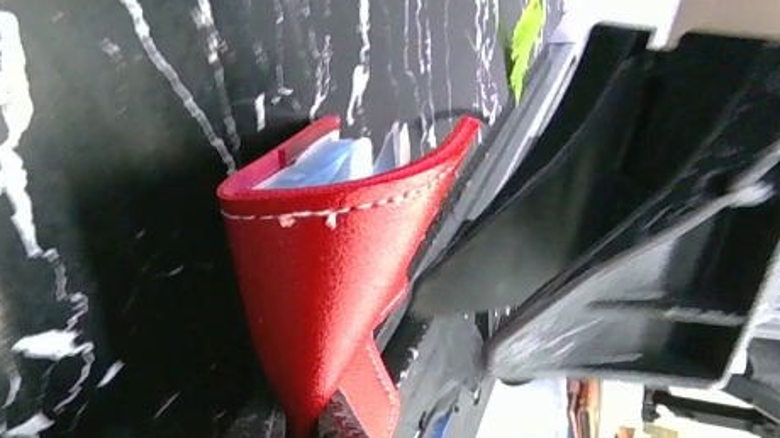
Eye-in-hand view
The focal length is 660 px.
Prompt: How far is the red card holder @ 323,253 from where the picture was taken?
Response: 10.9 cm.

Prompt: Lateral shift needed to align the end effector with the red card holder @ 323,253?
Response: Right: 0.4 cm.

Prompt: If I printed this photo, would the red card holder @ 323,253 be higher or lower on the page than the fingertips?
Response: Higher.

